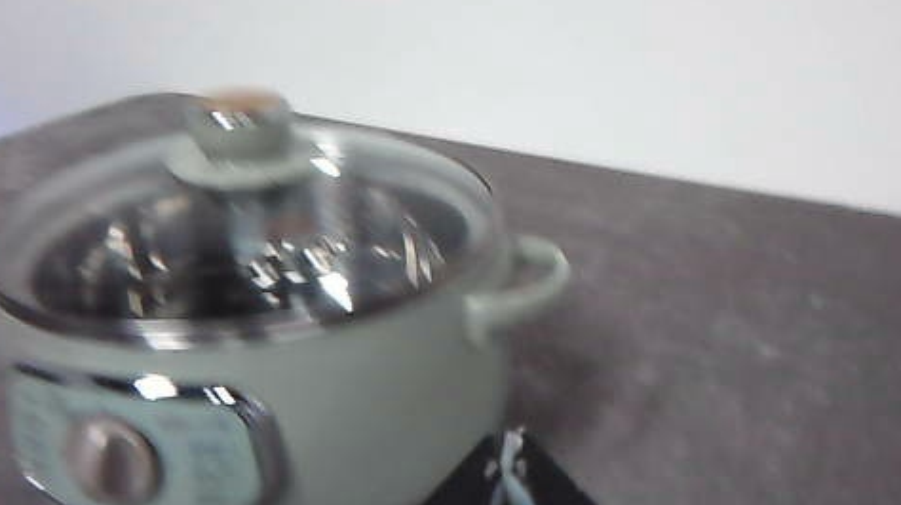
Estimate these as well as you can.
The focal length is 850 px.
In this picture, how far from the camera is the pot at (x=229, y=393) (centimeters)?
32.9 cm
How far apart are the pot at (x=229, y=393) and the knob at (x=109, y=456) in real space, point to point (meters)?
0.052 m
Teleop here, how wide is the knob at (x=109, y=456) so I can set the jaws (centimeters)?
4.0 cm
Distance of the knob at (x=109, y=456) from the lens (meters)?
0.330 m
